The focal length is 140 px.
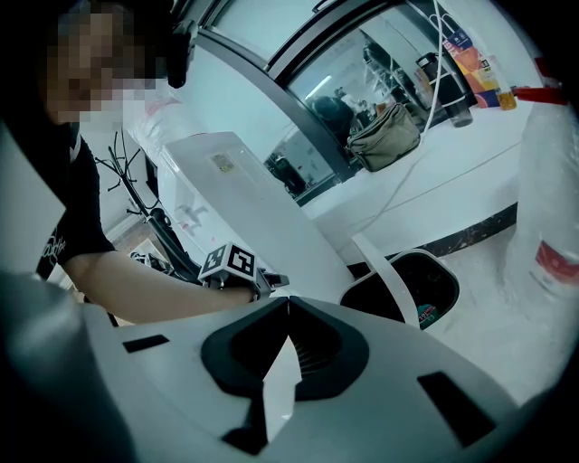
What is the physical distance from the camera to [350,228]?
48.8 cm

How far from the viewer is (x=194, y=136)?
0.991ft

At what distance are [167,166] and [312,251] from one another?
1.642ft

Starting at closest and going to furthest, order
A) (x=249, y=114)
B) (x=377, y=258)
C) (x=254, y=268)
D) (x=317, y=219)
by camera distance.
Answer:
(x=377, y=258)
(x=254, y=268)
(x=317, y=219)
(x=249, y=114)

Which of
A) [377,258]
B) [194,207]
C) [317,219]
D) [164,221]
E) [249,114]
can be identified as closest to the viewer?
[377,258]

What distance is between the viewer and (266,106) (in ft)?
1.995

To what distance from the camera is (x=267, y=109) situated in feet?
2.040

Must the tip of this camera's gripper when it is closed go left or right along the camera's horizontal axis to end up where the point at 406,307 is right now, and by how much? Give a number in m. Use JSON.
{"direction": "right", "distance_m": 0.145}

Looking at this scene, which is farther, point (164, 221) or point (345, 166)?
point (164, 221)

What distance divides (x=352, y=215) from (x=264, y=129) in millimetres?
716

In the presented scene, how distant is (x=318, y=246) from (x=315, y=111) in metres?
0.657

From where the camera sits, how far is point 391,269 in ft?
0.499

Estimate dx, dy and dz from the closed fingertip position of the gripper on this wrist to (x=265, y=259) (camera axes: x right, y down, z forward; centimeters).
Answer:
(-4.9, 2.2, 22.2)

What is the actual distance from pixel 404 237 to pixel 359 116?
0.719 meters

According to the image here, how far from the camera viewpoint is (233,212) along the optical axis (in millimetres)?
317

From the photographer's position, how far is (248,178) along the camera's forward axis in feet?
1.278

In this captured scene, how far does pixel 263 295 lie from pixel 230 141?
18.64 inches

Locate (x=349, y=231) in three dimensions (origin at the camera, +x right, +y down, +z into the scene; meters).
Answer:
(0.236, 0.005, 0.497)

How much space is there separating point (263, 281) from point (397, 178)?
44.9cm

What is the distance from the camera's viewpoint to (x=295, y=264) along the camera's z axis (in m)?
0.388

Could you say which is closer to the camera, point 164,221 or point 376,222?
point 376,222

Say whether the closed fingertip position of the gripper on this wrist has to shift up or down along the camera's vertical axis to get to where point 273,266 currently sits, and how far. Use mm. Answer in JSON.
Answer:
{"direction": "down", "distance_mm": 40}

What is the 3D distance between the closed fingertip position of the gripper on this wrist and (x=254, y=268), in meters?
0.149

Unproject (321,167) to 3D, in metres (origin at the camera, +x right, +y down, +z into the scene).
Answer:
(0.246, -0.456, 0.935)

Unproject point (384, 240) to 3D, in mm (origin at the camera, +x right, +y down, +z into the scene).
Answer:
(358, 42, 447)

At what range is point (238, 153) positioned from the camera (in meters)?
0.400
